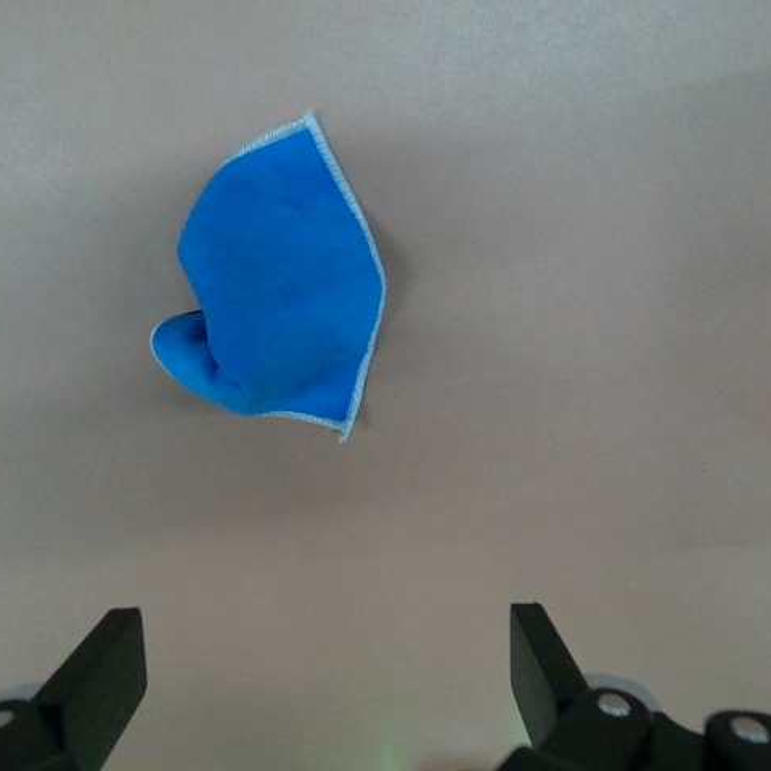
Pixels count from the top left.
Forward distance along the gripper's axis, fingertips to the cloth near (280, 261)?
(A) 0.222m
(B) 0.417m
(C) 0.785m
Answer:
(A) 0.222m
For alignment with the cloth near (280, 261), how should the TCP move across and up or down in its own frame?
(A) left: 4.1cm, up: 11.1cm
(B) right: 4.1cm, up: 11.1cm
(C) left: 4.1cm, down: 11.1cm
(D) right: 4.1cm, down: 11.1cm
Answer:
(A) left: 4.1cm, up: 11.1cm
